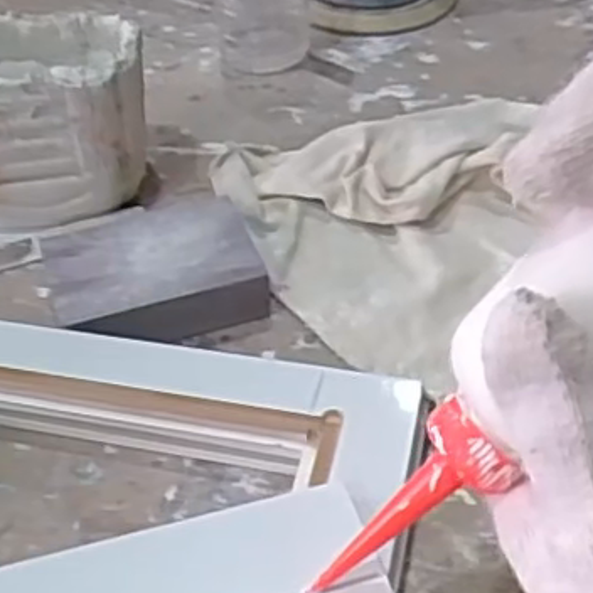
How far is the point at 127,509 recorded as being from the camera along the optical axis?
38.0 centimetres

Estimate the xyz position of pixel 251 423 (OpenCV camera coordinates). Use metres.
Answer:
(-0.018, 0.050, 0.383)

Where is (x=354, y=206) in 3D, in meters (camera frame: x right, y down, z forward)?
(0.029, -0.045, 0.495)

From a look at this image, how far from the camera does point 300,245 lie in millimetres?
487

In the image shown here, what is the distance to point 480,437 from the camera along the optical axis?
27.2cm

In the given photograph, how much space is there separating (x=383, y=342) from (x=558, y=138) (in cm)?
21.5

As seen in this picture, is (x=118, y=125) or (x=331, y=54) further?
(x=331, y=54)

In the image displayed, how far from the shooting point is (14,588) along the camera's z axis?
0.309 m

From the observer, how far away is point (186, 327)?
1.465ft

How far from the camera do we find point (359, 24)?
2.196ft

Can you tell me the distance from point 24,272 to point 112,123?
0.088 metres

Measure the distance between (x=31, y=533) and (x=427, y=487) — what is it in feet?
0.548

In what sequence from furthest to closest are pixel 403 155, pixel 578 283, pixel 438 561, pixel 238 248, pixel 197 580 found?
pixel 403 155 → pixel 238 248 → pixel 438 561 → pixel 197 580 → pixel 578 283

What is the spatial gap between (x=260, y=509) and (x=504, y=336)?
0.427ft

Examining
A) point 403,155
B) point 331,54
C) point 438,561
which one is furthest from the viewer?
point 331,54

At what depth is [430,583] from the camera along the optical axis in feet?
1.148

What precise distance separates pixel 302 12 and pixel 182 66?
9.3 centimetres

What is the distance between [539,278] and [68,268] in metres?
0.261

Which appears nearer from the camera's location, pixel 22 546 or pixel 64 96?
pixel 22 546

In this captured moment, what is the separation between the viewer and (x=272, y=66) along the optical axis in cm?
63.6

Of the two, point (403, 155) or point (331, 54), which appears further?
point (331, 54)

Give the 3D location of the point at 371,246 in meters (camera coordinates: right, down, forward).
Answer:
(0.037, -0.025, 0.490)

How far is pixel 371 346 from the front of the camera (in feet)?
1.443
